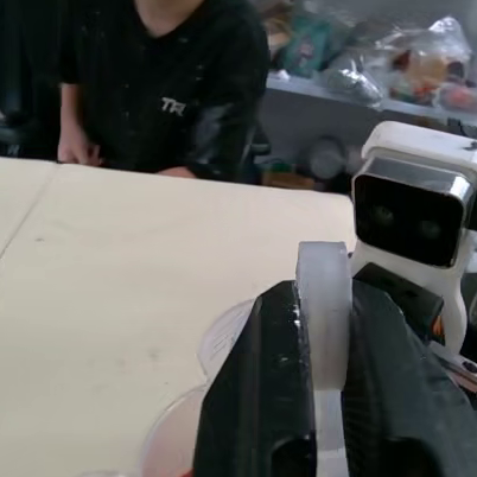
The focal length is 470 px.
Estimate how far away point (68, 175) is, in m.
0.56
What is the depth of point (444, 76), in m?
1.41
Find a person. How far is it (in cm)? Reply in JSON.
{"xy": [153, 70], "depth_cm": 85.0}
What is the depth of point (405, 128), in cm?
17.1
